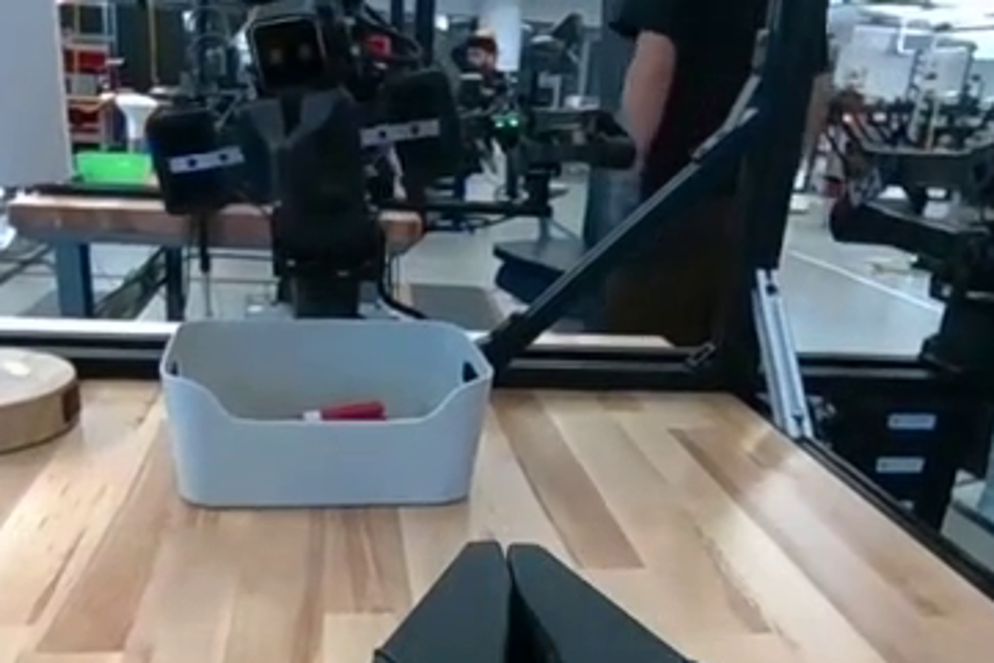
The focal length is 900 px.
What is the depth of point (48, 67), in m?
0.555
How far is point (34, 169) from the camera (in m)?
0.568
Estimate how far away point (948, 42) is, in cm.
364.6
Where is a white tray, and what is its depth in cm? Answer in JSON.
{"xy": [254, 372], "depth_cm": 63.8}
